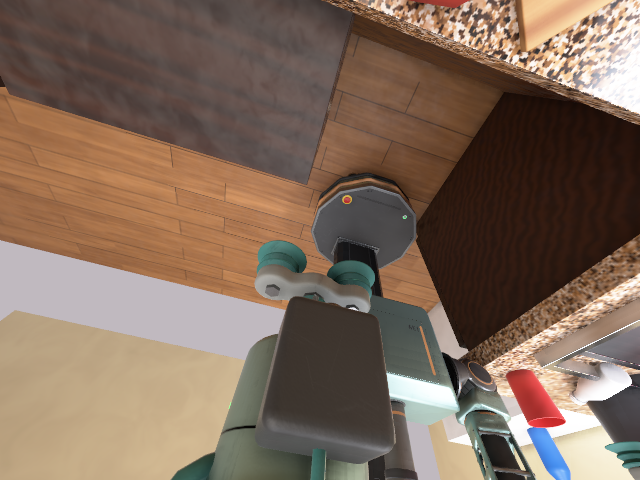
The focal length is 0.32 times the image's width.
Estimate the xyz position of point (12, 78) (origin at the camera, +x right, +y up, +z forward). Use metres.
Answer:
(-0.611, 0.321, 0.452)

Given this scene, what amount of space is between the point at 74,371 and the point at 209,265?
199.6cm

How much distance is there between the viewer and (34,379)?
2.18m

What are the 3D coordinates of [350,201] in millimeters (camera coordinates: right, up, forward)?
(150, 189, 1116)

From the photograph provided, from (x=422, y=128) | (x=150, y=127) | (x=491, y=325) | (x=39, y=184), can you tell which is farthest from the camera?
(x=39, y=184)

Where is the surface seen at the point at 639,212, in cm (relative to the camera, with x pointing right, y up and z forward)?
(70.6, 6.1, 50.2)

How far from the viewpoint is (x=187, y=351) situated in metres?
2.72

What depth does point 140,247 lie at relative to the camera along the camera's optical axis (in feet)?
5.88

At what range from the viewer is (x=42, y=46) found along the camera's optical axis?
16.36 inches

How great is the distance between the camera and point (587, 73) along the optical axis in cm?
27.0

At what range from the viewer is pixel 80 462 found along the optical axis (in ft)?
6.18

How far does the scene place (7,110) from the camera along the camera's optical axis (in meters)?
1.24

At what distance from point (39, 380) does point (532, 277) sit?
12.655ft

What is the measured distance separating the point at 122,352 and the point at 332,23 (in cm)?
349.0

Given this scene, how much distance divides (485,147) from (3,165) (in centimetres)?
280.4

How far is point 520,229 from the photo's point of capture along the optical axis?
2.496ft

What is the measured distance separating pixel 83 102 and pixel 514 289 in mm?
1218

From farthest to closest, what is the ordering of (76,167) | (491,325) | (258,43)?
1. (76,167)
2. (491,325)
3. (258,43)

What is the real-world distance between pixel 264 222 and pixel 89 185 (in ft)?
3.80

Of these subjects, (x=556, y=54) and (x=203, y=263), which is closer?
(x=556, y=54)

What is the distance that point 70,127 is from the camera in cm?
127.0

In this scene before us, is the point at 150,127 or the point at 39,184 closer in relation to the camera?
the point at 150,127

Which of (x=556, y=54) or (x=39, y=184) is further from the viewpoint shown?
(x=39, y=184)
